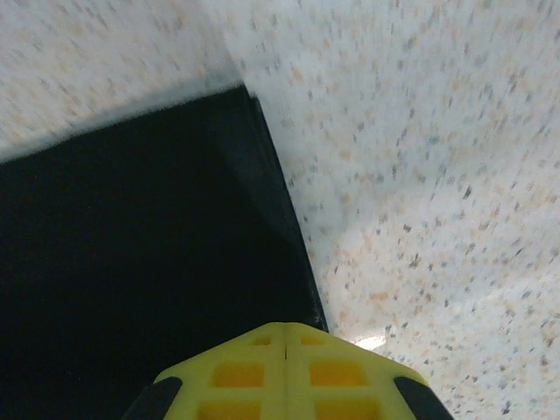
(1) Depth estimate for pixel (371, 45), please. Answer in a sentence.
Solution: In this image, the depth of pixel (371, 45) is roughly 132 mm.
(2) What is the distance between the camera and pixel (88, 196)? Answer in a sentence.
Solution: The scene depth at pixel (88, 196) is 136 mm.
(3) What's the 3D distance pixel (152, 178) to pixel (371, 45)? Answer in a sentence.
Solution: A straight line from pixel (152, 178) to pixel (371, 45) would be 100 mm long.
